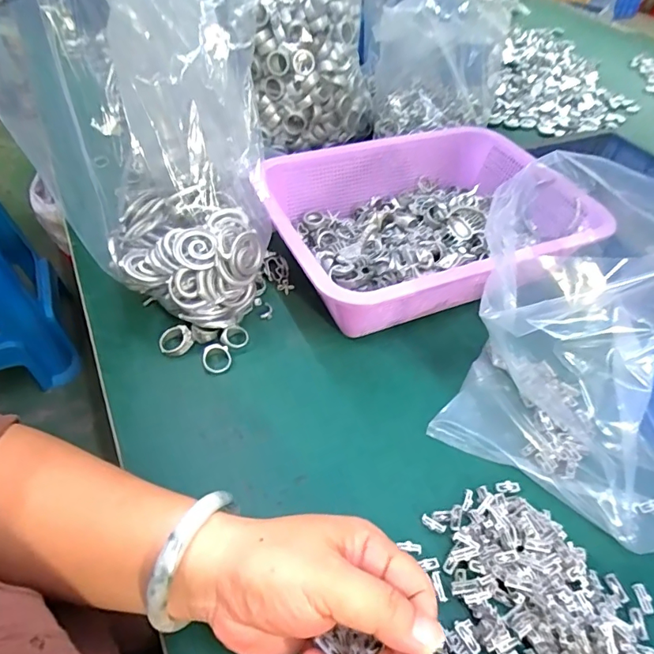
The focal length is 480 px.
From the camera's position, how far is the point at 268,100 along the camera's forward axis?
0.56 meters

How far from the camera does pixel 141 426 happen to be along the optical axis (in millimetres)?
357

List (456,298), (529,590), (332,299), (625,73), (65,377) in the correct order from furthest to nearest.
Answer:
(65,377)
(625,73)
(456,298)
(332,299)
(529,590)

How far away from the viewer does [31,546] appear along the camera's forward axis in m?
0.24

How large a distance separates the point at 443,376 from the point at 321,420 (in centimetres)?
11.1

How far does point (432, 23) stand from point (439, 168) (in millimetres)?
158

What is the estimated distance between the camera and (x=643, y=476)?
336 mm

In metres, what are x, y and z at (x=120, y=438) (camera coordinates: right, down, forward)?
(-0.151, 0.082, 0.348)

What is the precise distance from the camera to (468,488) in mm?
336

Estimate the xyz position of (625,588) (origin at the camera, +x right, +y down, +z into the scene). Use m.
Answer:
(0.187, 0.164, 0.300)

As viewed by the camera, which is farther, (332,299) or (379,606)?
(332,299)

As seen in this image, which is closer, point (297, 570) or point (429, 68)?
point (297, 570)

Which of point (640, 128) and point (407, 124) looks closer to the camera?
point (407, 124)

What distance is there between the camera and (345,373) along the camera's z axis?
406 mm

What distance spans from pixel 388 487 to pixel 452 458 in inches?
2.17

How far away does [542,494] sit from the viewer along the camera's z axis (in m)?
0.34

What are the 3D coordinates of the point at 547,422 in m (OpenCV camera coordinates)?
(0.174, 0.076, 0.377)

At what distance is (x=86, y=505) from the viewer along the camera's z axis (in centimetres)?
24.9

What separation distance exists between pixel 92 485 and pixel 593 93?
0.93 m

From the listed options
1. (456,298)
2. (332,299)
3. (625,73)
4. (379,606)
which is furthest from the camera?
(625,73)

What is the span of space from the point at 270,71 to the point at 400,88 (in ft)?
0.58

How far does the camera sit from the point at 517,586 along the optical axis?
0.938 feet

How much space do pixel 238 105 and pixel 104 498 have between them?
307mm
